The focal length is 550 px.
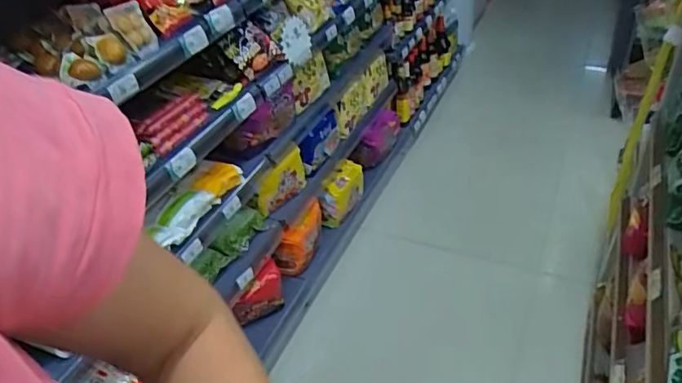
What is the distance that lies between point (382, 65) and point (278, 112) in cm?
63.0

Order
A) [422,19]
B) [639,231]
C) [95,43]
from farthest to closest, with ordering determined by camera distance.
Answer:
[422,19] → [639,231] → [95,43]

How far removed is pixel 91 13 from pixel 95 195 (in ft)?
2.803

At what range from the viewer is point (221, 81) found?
3.937ft

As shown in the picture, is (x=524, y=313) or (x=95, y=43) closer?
(x=95, y=43)

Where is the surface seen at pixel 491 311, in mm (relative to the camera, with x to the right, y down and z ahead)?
(493, 394, 1804)

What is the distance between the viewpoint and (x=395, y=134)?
186.3 centimetres

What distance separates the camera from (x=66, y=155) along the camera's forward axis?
251mm

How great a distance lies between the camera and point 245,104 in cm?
116.4

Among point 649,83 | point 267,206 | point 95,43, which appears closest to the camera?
point 95,43

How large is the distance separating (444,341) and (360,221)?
0.488 meters

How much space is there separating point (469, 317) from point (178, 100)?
1.198 meters

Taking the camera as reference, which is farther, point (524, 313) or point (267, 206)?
point (524, 313)

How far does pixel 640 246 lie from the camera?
1.093 metres

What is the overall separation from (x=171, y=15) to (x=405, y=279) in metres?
1.168

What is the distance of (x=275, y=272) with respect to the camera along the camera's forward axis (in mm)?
1427

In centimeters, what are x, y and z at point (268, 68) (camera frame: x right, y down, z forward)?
(-16.0, -27.2, 122.1)

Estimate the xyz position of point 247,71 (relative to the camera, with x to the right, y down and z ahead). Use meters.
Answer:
(-0.205, -0.265, 1.210)

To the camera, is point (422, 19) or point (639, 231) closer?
point (639, 231)

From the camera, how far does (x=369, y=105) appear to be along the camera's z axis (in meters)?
1.824

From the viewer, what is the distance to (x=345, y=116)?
167.5cm

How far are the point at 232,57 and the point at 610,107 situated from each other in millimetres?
1597

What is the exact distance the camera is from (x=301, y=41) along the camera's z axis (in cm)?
133.0
